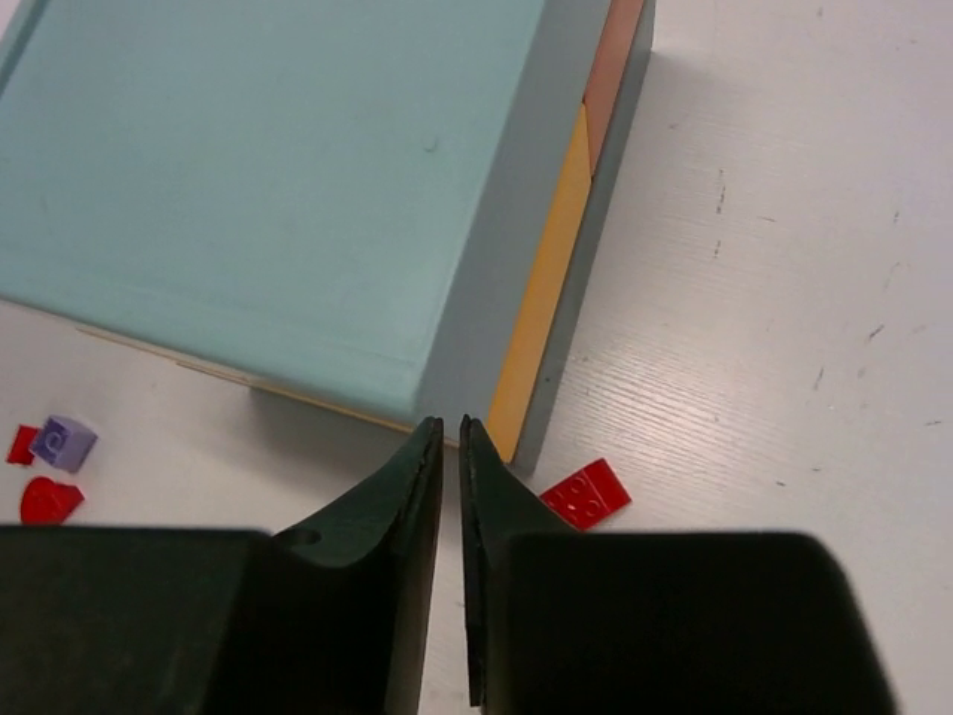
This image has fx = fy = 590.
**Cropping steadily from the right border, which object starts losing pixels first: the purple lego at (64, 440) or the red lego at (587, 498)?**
the red lego

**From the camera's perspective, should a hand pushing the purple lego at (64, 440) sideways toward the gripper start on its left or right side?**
left

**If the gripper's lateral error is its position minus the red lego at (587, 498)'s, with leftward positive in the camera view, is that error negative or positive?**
positive

